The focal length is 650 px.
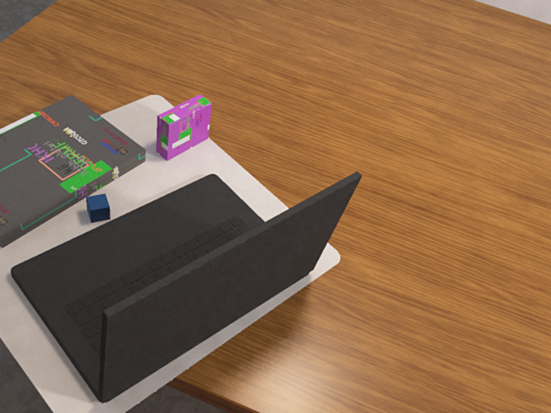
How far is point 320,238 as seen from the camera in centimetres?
77.1

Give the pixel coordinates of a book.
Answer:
(34,168)

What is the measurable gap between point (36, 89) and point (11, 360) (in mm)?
657

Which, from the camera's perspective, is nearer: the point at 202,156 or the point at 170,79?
the point at 202,156

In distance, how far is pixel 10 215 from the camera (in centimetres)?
81.8

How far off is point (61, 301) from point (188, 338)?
0.165m

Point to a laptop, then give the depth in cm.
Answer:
(184,295), 61.4 cm

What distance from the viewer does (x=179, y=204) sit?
2.929 feet

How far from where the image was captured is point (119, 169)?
0.915 meters

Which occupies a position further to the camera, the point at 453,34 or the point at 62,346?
the point at 453,34

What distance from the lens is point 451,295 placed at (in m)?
0.875

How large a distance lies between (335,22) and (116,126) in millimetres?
546

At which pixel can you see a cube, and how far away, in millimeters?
[97, 208], 846 millimeters

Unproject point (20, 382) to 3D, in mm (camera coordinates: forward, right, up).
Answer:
(1354, -539, -371)

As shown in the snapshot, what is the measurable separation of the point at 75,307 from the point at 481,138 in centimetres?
73.8

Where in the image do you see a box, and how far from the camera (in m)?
[183,127], 0.942 m

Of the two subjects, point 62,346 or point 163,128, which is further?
point 163,128

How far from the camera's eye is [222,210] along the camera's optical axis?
898mm

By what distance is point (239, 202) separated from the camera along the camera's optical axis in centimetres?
91.3

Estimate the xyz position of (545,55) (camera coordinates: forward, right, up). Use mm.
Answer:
(1353, 561, 314)

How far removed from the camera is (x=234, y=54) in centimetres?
118.1
